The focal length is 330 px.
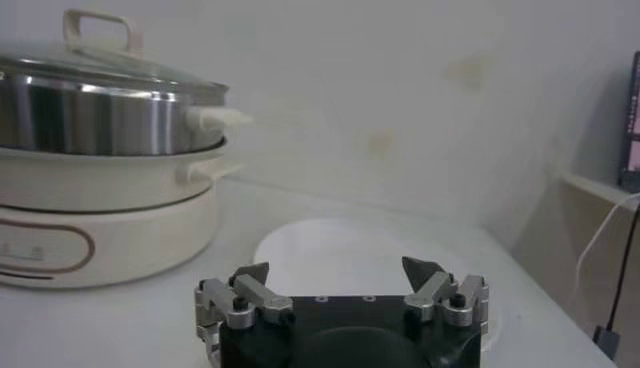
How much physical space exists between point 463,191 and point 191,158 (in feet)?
1.958

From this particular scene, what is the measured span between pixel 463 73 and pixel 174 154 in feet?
1.933

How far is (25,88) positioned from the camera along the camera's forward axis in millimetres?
268

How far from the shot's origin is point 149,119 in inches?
12.63

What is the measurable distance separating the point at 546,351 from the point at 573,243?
0.491 meters

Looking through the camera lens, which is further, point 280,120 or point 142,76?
point 280,120

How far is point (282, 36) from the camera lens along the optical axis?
684 mm

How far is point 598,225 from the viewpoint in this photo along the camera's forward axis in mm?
726

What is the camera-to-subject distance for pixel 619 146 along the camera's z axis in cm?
63.6

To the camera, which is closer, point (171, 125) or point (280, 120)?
point (171, 125)

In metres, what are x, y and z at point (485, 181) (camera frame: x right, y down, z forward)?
(0.362, -0.019, 0.730)

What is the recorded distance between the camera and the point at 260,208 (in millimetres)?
638

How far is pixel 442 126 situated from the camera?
0.705 m

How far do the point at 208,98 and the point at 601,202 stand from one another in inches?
32.46

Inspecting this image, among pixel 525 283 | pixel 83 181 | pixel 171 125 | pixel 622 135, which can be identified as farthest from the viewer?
pixel 622 135

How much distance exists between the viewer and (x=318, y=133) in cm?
72.8

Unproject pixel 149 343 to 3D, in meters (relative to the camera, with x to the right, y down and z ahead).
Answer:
(-0.158, 0.140, 0.298)

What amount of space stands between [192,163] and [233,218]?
224 millimetres

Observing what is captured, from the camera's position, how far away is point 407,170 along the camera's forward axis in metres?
0.736

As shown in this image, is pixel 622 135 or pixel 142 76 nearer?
pixel 142 76

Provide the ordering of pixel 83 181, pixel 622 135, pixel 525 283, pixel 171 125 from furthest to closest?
1. pixel 622 135
2. pixel 525 283
3. pixel 171 125
4. pixel 83 181

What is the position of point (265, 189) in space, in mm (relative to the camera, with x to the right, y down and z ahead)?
(-128, -2, 741)

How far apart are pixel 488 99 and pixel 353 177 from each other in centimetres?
32.6
